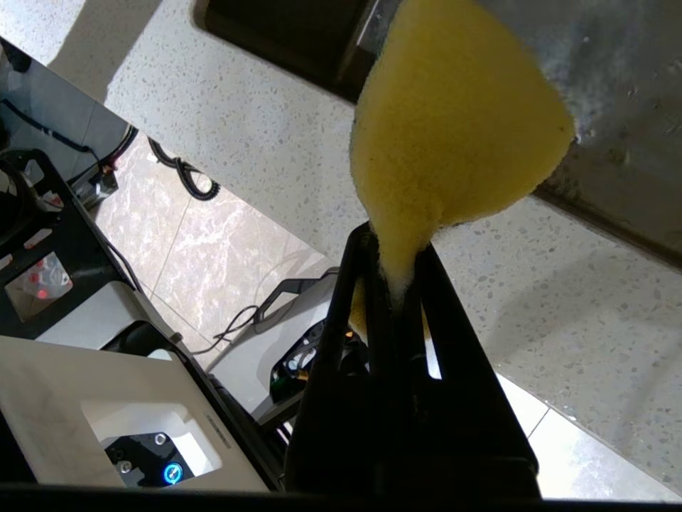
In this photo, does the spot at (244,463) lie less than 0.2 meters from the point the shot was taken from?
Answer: Nope.
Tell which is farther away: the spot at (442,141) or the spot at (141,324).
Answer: spot at (141,324)
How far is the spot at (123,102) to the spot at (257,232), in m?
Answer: 1.003
